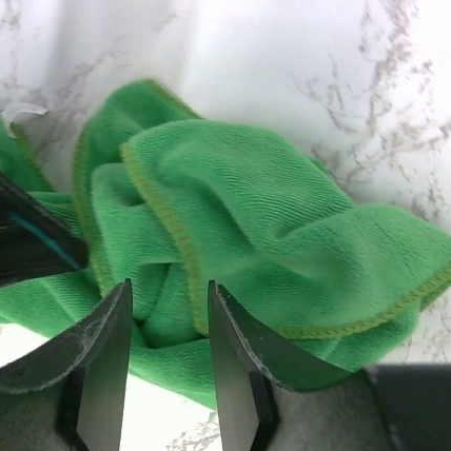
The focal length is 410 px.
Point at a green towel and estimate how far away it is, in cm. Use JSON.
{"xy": [183, 201], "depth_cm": 17.1}
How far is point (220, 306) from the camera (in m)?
0.122
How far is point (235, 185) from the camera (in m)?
0.164
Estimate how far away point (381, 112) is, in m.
0.187
